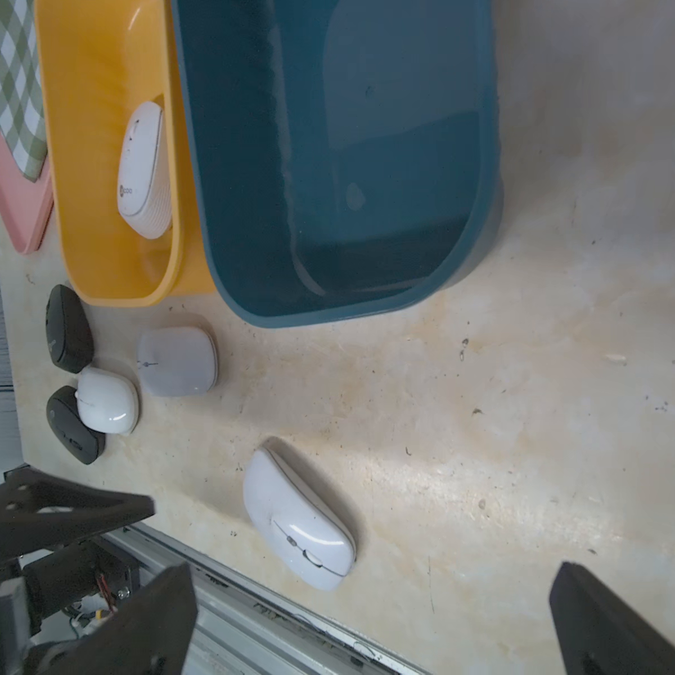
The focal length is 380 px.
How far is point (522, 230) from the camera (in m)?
0.186
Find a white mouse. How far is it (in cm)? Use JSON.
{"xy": [142, 170], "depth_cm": 29.2}
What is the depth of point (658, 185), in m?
0.158
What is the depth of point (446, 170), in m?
0.198
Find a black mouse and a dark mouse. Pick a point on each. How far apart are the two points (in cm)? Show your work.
Black mouse: at (85, 441), depth ≈ 42.8 cm
Dark mouse: at (70, 341), depth ≈ 40.8 cm
Gap across the image ≈ 10.5 cm
Depth gap = 42.8 - 40.8 = 2.0 cm
Distance = √(gap across the image² + depth gap²) = √(10.5² + 2.0²) = 10.7 cm
